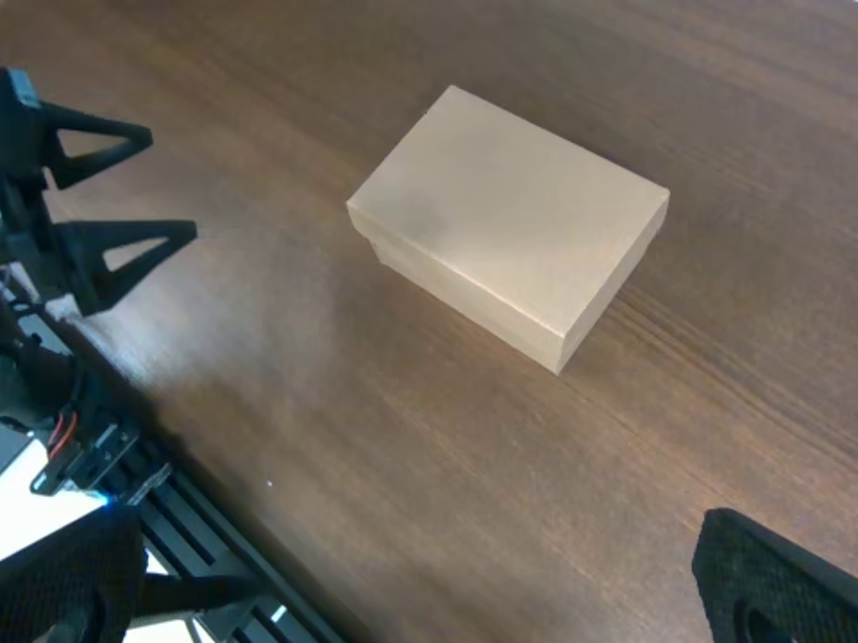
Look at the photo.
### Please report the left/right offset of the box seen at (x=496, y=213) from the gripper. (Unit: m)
0.051 m to the right

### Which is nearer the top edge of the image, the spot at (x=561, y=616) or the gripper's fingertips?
The gripper's fingertips

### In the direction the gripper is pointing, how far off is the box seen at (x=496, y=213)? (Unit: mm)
Approx. 346 mm

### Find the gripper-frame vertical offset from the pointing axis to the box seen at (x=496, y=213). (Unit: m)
0.034 m down

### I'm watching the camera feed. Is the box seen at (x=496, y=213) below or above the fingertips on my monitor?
Above

